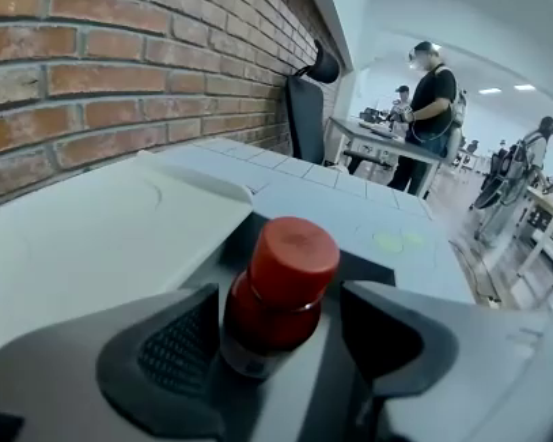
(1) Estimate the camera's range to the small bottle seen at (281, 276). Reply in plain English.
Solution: It's 80 millimeters away.
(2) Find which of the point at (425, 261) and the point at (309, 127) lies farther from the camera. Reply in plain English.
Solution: Probably the point at (309, 127).
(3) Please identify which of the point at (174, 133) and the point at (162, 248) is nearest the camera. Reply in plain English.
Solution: I'd say the point at (162, 248).
